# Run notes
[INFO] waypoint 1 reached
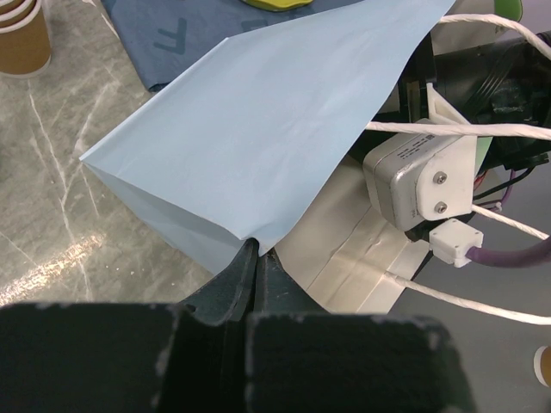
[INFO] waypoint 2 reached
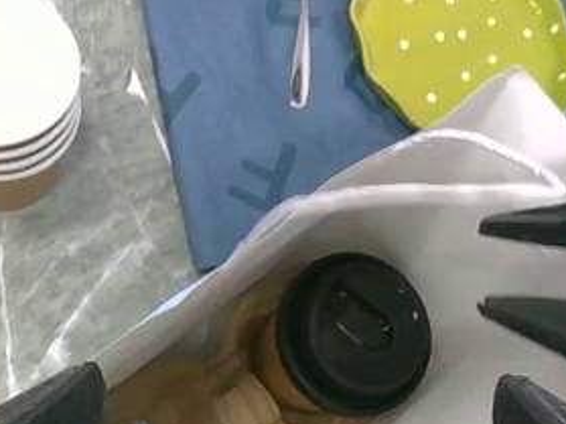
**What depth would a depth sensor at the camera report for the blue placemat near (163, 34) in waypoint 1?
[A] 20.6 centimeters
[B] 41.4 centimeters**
[B]

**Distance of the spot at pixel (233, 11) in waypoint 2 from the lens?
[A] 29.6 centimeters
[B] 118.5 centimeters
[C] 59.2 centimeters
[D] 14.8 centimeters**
[C]

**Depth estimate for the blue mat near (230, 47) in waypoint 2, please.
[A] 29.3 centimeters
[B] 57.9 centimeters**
[B]

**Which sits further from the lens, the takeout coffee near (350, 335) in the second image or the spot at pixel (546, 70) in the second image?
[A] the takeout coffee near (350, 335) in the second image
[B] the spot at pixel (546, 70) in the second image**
[B]

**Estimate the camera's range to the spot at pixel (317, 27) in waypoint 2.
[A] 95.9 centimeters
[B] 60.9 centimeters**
[B]

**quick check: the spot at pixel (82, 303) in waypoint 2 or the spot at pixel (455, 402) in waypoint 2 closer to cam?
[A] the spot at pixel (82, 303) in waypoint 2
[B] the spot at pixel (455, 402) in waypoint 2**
[B]

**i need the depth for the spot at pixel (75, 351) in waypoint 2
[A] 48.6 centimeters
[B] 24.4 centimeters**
[A]

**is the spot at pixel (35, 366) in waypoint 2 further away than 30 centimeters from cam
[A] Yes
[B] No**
[A]

